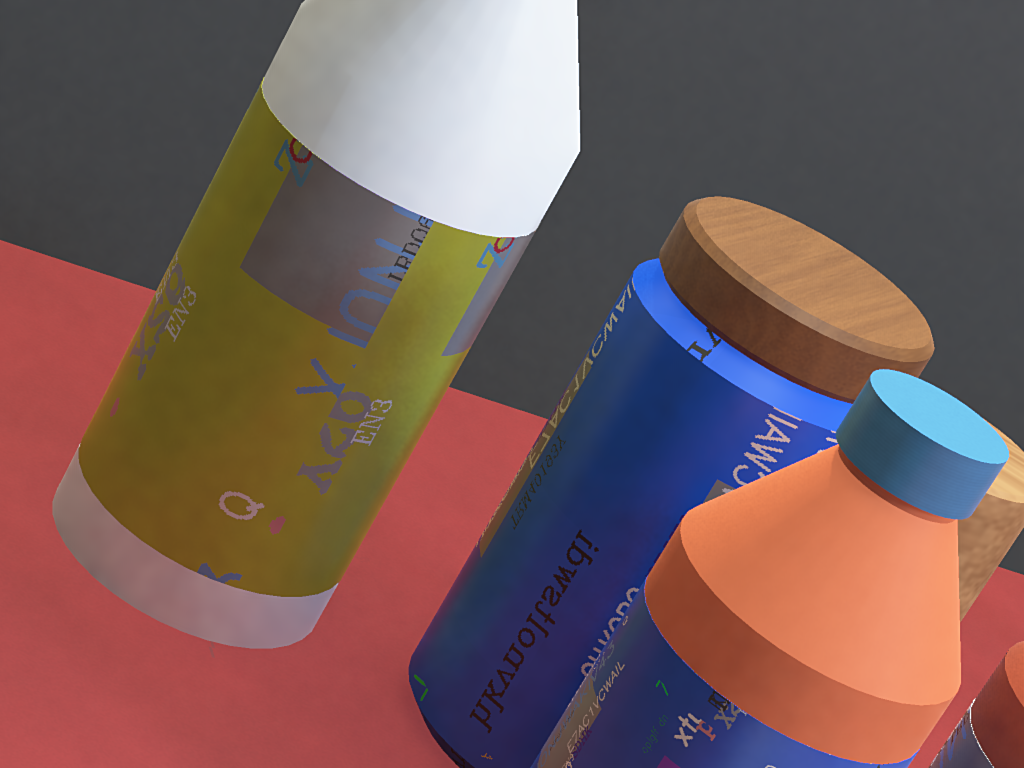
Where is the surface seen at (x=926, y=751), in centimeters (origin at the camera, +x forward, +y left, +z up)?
(75.5, -11.3, -10.0)

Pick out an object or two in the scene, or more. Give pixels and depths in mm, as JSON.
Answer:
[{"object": "jar", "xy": [648, 447], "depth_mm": 587}]

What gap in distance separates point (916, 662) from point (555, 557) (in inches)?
4.26

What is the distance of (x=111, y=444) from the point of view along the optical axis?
617mm

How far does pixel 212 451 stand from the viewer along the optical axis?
0.602 meters

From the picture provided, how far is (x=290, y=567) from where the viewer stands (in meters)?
0.617

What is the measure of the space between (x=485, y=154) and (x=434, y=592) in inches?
6.14

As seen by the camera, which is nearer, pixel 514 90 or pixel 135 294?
pixel 514 90

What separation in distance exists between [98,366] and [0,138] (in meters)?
0.356

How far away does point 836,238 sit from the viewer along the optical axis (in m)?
1.169

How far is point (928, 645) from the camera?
519mm

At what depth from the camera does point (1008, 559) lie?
128.8 centimetres

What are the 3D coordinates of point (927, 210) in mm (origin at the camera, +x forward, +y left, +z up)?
(1174, -175, 73)

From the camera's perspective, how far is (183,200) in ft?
3.538

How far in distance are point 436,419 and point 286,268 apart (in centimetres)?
20.4

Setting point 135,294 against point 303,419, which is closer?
point 303,419

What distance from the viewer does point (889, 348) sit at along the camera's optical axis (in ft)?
1.906
